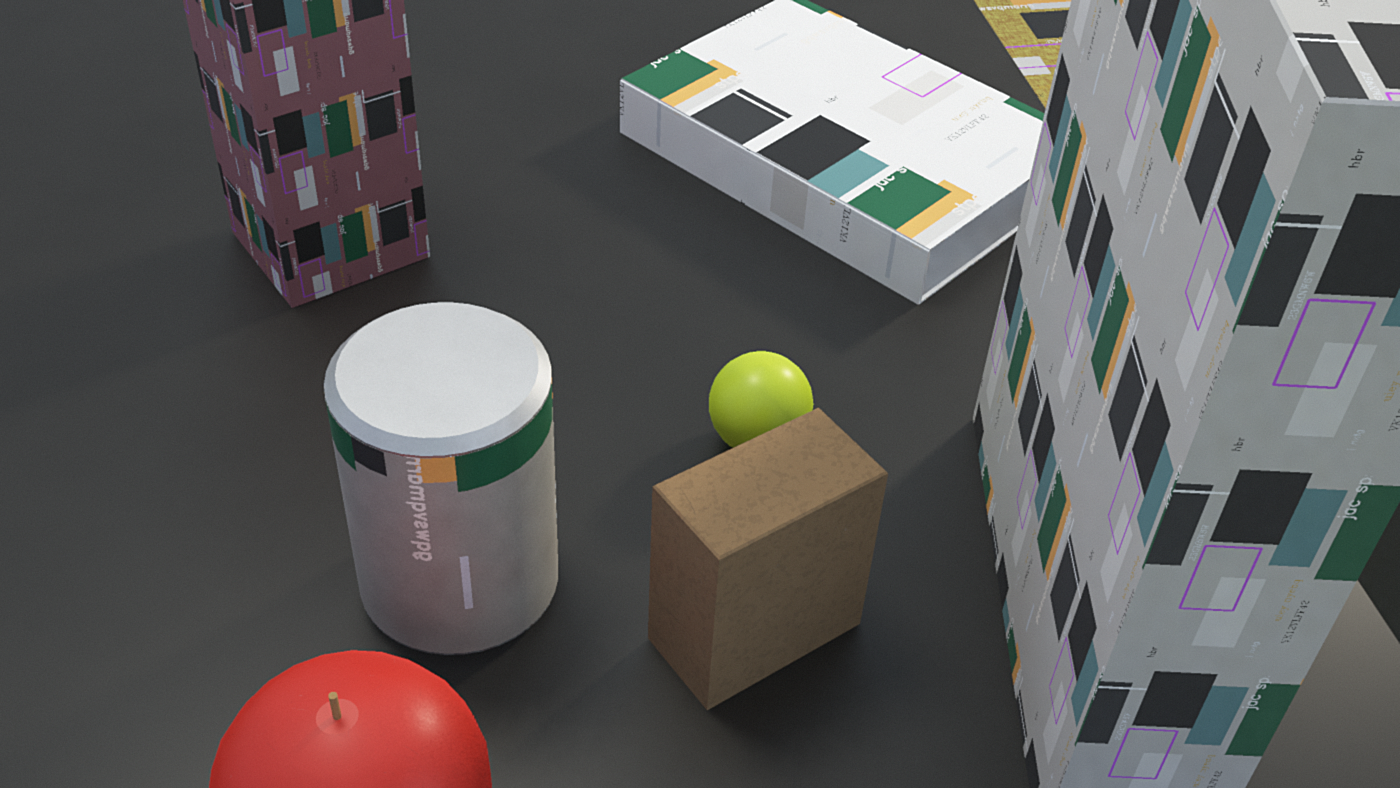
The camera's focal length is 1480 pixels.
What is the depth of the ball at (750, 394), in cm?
60.1
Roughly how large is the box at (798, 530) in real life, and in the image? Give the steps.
True size ~ 9.9 cm
Endpoints: (648, 616), (886, 481)
Size in the image = sqrt((886 - 648)**2 + (616 - 481)**2) = 274 px
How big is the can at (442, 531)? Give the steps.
True size ~ 12.5 cm
Endpoints: (435, 303), (447, 654)
Size in the image = sqrt((447 - 435)**2 + (654 - 303)**2) = 351 px
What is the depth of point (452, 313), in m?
0.51
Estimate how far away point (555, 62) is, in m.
0.84
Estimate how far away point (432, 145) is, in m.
0.77
